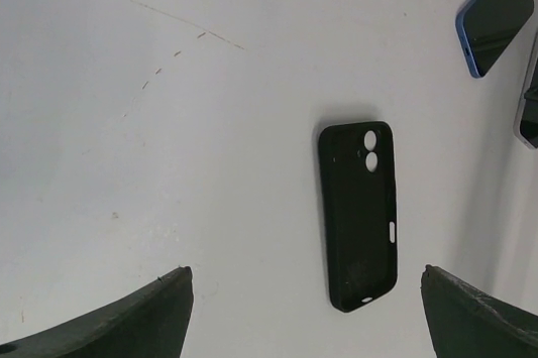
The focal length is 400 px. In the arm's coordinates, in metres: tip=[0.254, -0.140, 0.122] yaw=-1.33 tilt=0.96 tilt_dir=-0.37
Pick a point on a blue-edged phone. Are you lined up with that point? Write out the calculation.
Blue-edged phone: pixel (495, 19)
Where the gripper would land if lowered vertically: (184, 237)
Error right in the image ~ 0.346 m
Error up in the image ~ 0.199 m
Image right, in the arm's axes = (cos(yaw), sin(yaw)) = (cos(-1.33), sin(-1.33)) = (0.238, -0.971)
Image up, in the arm's axes = (-sin(yaw), cos(yaw)) = (0.971, 0.238)
Move = error right * image right + error up * image up = 0.346 * (0.238, -0.971) + 0.199 * (0.971, 0.238) = (0.276, -0.289) m
Target = tip + move = (0.254, -0.140) + (0.276, -0.289) = (0.530, -0.429) m
Length of the move = sqrt(0.276**2 + (-0.289)**2) = 0.400 m
Lined up (within 0.02 m)? 0.400 >= 0.02, so no
